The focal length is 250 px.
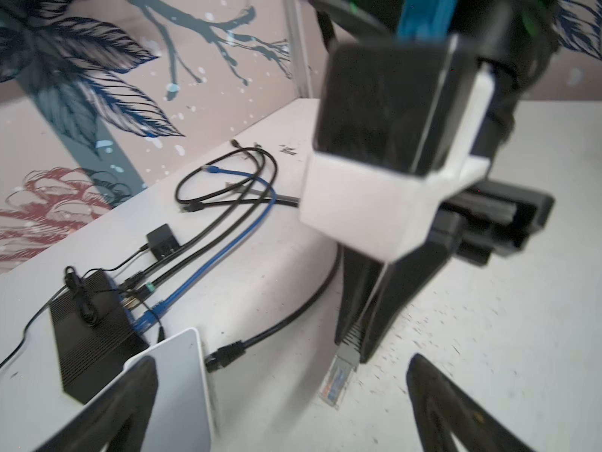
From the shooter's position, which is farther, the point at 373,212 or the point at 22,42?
the point at 22,42

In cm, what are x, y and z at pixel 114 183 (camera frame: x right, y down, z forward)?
(-41.4, -8.8, 52.6)

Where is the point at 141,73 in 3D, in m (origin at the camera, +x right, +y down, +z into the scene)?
(-0.347, -0.308, 0.515)

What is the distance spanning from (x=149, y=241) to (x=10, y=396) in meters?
0.194

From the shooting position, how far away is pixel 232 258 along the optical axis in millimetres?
326

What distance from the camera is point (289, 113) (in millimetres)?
716

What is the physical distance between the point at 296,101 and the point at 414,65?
2.672 feet

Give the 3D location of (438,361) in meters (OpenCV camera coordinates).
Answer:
(0.103, 0.095, 0.204)

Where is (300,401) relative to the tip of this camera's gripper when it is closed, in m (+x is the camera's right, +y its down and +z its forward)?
(0.008, 0.076, 0.103)

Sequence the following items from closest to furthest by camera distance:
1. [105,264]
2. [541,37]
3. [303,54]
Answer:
[541,37]
[105,264]
[303,54]

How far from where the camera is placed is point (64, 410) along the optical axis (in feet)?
0.716

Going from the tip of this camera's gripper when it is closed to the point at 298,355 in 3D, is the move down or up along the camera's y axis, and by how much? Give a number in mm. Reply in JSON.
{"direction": "down", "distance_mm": 55}

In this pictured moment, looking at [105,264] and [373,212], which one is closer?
[373,212]

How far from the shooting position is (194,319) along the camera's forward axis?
0.876 feet

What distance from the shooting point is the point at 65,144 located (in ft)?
1.478

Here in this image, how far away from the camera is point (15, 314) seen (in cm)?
32.2

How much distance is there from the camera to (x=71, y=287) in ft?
0.819

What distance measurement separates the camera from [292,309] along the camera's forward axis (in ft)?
0.843

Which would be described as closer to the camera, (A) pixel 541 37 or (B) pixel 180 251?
(A) pixel 541 37

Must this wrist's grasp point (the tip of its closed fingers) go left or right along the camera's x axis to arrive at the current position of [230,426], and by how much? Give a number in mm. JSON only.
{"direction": "left", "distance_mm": 45}

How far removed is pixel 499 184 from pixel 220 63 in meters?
0.708

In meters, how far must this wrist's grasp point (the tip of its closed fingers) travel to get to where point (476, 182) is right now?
0.112

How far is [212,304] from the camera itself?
27.8 centimetres

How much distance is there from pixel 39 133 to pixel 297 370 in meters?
0.585

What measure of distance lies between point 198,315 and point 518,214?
0.899ft

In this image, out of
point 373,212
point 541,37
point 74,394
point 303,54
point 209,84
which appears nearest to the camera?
point 373,212

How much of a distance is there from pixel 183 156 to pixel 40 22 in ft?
1.041
